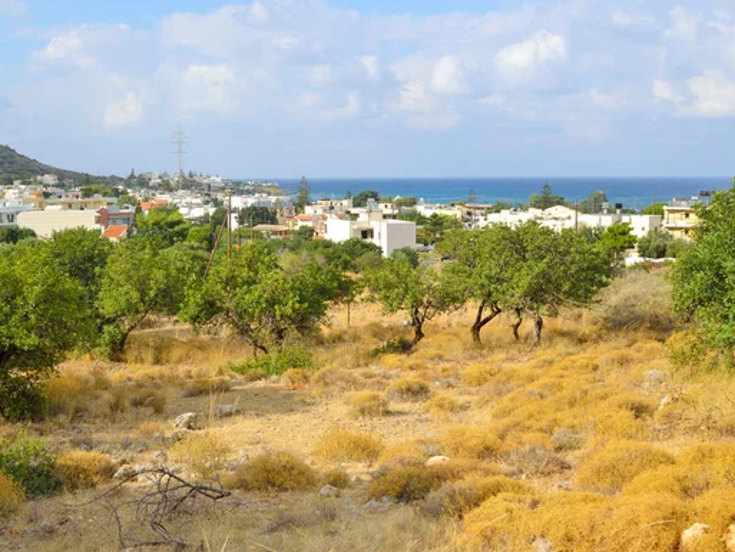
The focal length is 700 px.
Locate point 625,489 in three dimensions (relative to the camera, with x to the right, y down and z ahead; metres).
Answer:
(2.99, 2.47, 8.12)

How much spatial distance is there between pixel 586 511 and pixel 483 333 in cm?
1806

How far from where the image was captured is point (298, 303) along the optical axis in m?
21.1

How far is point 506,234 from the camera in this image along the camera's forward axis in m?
22.8

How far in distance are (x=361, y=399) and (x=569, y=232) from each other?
11167 millimetres

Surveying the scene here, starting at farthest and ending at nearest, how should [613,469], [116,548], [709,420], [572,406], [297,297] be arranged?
[297,297]
[572,406]
[709,420]
[613,469]
[116,548]

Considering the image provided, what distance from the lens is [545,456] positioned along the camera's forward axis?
400 inches

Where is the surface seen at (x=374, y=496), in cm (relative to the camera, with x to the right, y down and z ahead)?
(9, 285, 902)

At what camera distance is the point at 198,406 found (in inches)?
598

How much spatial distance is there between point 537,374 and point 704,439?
6337mm

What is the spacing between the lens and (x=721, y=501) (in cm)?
690

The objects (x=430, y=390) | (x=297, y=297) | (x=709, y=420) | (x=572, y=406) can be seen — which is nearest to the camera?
(x=709, y=420)

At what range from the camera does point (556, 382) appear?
15.3 m

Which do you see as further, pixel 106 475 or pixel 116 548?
pixel 106 475

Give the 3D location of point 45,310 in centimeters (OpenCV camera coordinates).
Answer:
(-636, 68, 1369)

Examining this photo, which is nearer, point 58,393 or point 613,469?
point 613,469

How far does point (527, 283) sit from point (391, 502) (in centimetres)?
1285

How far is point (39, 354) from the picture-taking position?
13.8 meters

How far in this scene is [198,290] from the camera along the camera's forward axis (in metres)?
22.0

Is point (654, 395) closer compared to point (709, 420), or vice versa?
point (709, 420)

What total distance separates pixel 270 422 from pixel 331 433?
2265 millimetres

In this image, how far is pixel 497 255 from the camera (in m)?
22.5

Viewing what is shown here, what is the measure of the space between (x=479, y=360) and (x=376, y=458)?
10000 millimetres
